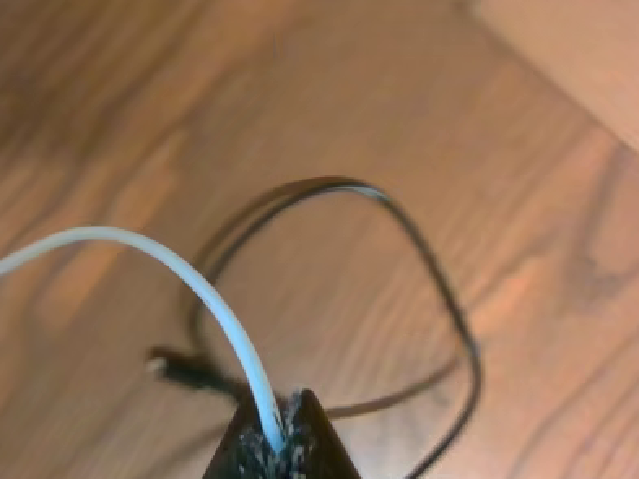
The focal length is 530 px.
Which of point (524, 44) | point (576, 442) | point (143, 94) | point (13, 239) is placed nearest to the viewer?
point (13, 239)

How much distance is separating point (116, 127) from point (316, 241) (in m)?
0.117

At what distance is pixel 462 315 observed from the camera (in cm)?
29.0

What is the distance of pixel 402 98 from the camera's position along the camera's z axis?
11.79 inches

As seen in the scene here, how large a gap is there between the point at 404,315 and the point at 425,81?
131 mm

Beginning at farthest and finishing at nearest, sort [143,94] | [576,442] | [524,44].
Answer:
[524,44]
[576,442]
[143,94]

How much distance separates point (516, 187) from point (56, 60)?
25.5cm

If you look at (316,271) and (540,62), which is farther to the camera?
(540,62)

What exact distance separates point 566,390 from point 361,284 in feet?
0.423

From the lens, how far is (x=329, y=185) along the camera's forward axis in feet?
0.925

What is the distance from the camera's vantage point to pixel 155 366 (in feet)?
0.812

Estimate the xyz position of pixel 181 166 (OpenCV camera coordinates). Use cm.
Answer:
(-7.1, -3.7, 26.4)

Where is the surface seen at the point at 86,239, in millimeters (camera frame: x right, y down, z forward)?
(-114, 0, 248)

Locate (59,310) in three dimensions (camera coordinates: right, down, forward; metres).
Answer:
(-0.124, 0.034, 0.240)

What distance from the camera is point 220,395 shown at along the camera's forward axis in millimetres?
253

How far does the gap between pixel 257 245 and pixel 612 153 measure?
0.217 meters

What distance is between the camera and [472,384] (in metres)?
0.286

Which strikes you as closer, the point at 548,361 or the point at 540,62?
the point at 548,361

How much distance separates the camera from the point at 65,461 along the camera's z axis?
0.231 metres

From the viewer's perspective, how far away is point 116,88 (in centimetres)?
26.2

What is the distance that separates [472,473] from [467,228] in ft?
0.425

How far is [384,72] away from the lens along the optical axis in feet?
0.981
